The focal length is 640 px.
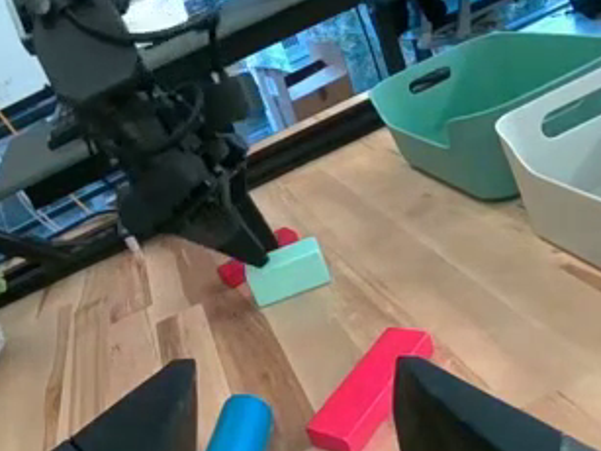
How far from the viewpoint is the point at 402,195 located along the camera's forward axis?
607 mm

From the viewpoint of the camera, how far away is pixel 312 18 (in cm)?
116.3

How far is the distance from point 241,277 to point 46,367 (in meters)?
0.195

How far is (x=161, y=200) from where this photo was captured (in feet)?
1.449

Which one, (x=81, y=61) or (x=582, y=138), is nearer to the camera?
(x=81, y=61)

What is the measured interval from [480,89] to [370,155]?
0.447ft

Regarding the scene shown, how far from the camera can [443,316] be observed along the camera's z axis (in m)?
0.418

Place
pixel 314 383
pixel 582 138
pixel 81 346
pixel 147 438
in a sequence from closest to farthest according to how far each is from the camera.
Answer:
pixel 147 438 → pixel 314 383 → pixel 582 138 → pixel 81 346

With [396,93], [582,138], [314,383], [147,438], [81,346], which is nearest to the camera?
[147,438]

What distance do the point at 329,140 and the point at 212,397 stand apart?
46.1cm

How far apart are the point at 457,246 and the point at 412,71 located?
9.60 inches

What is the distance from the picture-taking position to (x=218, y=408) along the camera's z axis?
407mm

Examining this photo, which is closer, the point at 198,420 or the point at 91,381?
the point at 198,420

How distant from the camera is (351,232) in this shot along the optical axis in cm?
57.6

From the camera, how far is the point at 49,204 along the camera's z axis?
107.6 centimetres

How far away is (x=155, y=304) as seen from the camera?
58.4 centimetres

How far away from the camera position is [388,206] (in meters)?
0.595

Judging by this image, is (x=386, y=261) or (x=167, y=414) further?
(x=386, y=261)

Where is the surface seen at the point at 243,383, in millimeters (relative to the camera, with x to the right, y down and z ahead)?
(-39, 107, 422)

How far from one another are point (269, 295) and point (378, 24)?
2583 mm

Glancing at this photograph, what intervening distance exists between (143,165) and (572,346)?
0.290 m

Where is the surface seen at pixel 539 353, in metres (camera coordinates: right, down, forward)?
(0.130, 0.071, 0.357)

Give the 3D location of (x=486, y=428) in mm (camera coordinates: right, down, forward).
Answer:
(22, 25, 77)
